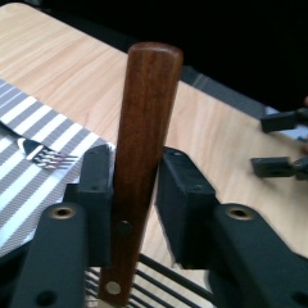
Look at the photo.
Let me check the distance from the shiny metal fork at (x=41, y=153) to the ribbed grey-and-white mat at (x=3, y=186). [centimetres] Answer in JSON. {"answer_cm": 5.2}
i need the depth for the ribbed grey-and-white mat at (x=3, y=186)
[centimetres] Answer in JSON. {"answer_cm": 24.2}
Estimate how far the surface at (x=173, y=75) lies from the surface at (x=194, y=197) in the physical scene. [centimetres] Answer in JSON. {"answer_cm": 3.5}
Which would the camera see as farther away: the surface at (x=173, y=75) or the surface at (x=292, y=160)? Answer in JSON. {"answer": "surface at (x=292, y=160)"}
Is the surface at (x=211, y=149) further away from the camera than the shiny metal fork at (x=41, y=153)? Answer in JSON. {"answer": true}
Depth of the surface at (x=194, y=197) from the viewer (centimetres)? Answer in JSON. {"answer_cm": 7.5}
